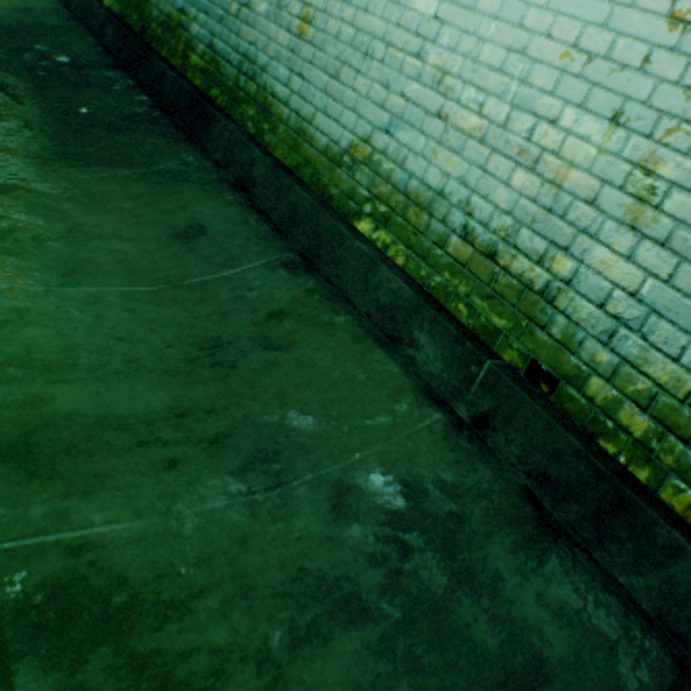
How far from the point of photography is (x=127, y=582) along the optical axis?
69.7 inches

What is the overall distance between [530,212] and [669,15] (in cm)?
80

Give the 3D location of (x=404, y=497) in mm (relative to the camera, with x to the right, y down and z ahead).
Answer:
(197, 465, 2120)

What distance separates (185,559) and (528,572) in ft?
3.02

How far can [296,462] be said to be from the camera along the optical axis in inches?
88.0

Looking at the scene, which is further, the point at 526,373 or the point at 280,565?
the point at 526,373

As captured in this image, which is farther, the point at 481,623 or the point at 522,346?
the point at 522,346

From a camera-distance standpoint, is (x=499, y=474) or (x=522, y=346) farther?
(x=522, y=346)

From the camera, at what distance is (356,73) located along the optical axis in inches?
128

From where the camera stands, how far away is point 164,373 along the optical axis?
8.25 feet

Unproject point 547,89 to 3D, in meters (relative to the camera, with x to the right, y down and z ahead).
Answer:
(0.75, -0.95, 2.29)

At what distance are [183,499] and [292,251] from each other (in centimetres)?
151

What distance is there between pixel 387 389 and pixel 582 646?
3.53 feet

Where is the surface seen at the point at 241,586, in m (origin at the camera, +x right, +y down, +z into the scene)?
(-0.25, 0.60, 1.84)

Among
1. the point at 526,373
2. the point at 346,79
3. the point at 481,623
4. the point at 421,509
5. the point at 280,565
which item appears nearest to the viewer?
the point at 481,623

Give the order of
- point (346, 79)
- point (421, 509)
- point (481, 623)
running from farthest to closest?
1. point (346, 79)
2. point (421, 509)
3. point (481, 623)

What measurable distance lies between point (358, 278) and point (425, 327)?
494 mm

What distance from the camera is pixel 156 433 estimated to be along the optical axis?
2.25m

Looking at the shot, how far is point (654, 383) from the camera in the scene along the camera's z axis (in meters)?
1.92

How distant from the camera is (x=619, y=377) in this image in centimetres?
201

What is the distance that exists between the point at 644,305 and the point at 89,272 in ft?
7.36

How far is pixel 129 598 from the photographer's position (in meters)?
1.73

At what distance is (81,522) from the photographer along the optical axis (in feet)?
6.18
